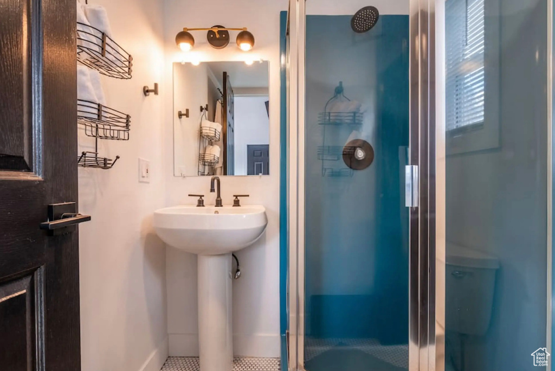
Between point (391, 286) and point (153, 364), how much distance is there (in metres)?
1.33

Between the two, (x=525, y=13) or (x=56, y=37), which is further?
(x=525, y=13)

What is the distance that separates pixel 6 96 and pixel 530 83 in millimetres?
1309

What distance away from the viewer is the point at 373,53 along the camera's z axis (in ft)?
4.49

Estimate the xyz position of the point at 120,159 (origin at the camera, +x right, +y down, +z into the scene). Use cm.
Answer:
(-68, -11, 110)

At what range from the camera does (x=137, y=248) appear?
1.24m

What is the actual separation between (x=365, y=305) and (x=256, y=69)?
5.00ft

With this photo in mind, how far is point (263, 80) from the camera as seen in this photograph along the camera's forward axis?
5.14 feet

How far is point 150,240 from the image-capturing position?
1377 mm

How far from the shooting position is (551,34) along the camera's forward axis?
2.36ft

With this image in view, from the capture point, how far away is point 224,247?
3.87 ft

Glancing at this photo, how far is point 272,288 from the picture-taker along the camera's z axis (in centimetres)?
156

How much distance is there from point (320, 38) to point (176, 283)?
1.62 m

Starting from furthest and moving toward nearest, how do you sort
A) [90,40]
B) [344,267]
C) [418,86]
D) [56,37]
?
1. [344,267]
2. [418,86]
3. [90,40]
4. [56,37]

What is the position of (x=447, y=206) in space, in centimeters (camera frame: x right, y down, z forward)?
(62, 8, 93)

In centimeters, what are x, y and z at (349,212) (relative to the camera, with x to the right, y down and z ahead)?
(40, 15, 141)

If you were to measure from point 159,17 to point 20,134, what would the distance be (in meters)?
1.38

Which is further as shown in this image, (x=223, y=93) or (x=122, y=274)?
(x=223, y=93)

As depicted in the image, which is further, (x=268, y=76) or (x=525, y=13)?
(x=268, y=76)

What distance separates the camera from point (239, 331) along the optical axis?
1551 mm

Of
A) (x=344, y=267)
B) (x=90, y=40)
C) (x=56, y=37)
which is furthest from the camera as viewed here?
(x=344, y=267)

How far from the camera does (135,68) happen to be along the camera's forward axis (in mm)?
1236

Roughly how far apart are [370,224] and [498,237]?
58 cm
